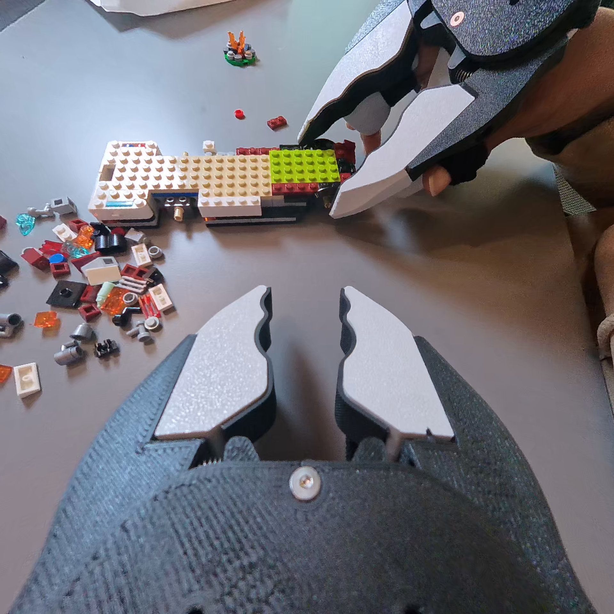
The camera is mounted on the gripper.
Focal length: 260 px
> Give me the direct distance from pixel <546, 449> to pixel <276, 469>. Give it in inches. A rough figure will do. Tell me briefly.
Around 7 inches.
> Determine whether pixel <573, 469> or pixel <460, 253> is closer to the camera. Answer in a sentence.
Pixel <573, 469> is closest.
> Which has more distance from the camera: pixel <546, 449> or pixel <276, 469>? Answer in a sentence.
My answer is pixel <546, 449>.
> Estimate the distance from the camera to pixel <604, 41>. Give it in inches. A rough figure will do. Answer in a sentence.
I'd say 5 inches.
